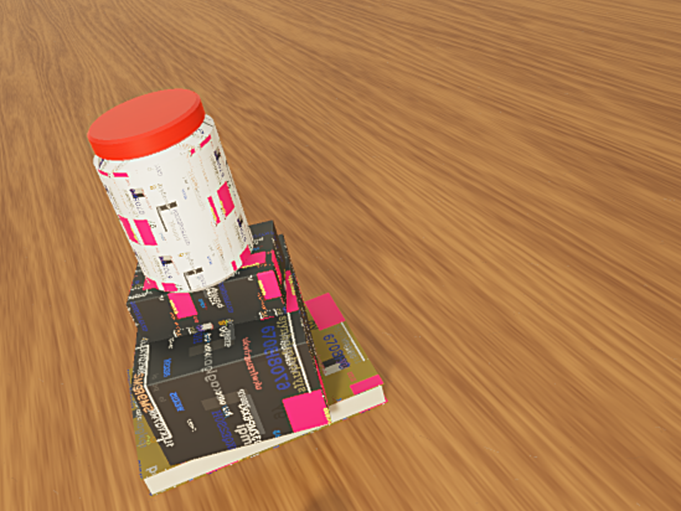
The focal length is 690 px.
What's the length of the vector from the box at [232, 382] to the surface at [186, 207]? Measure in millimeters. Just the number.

129

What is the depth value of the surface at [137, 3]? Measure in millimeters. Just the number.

2100

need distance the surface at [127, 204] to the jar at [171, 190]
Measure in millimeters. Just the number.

33

